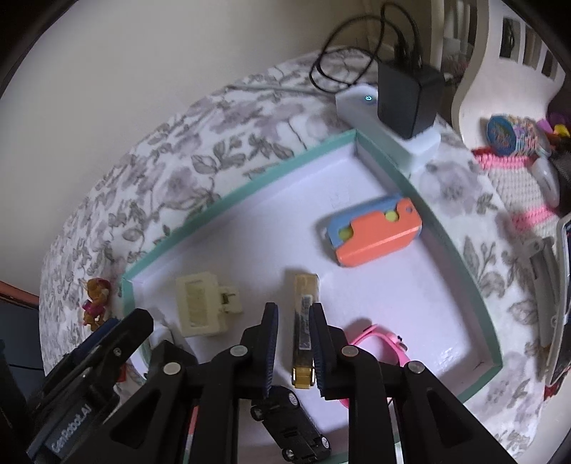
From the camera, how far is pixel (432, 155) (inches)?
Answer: 6.5in
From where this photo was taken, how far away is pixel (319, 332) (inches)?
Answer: 3.7in
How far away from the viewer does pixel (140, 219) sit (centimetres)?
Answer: 25.9cm
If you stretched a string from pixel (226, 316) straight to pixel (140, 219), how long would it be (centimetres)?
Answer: 20.4cm
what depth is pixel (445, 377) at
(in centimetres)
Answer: 11.8cm
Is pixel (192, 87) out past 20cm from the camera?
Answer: yes
